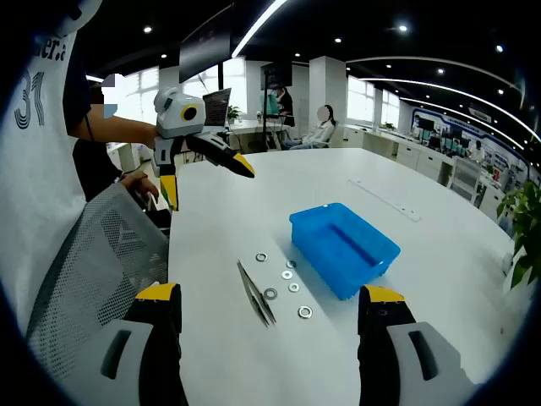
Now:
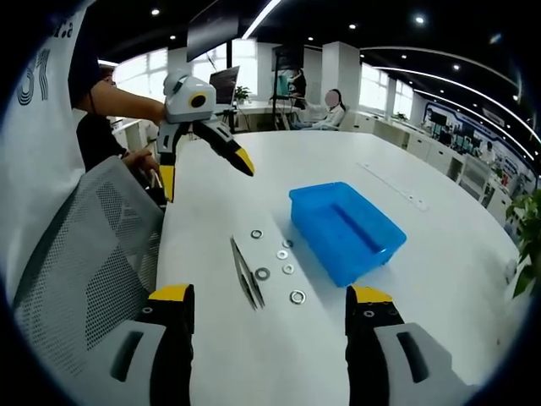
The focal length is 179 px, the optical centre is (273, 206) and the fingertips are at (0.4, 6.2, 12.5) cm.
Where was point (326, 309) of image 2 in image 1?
[332, 321]
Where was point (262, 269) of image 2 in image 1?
[270, 289]
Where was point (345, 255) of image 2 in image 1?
[344, 271]
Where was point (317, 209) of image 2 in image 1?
[316, 230]
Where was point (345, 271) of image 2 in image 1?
[346, 285]
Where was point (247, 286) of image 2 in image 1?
[257, 305]
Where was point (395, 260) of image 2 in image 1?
[391, 270]
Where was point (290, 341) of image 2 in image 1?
[300, 353]
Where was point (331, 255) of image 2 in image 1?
[332, 272]
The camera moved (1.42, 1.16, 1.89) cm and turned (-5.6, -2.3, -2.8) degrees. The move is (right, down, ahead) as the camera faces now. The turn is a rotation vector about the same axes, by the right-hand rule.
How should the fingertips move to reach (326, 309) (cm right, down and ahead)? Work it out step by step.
Match in image 1: (332, 321)
Lens distortion: too large to triangulate
Depth by eye ≈ 18.1 cm
Right of the camera ≈ 6.4 cm
Down from the camera ≈ 12.3 cm
Offset = (right, down, depth) - fingertips = (6.4, 12.3, 18.1) - (0.4, 6.2, 12.5) = (6.0, 6.1, 5.6) cm
Between the fingers? no
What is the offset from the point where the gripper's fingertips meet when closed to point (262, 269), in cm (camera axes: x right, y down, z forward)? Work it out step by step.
Match in image 1: (270, 289)
Lens distortion: too large to triangulate
Depth by eye ≈ 22.9 cm
Right of the camera ≈ -1.4 cm
Down from the camera ≈ 8.4 cm
Offset = (right, down, depth) - fingertips = (-1.4, 8.4, 22.9) - (0.4, 6.2, 12.5) = (-1.8, 2.2, 10.4) cm
Between the fingers? no
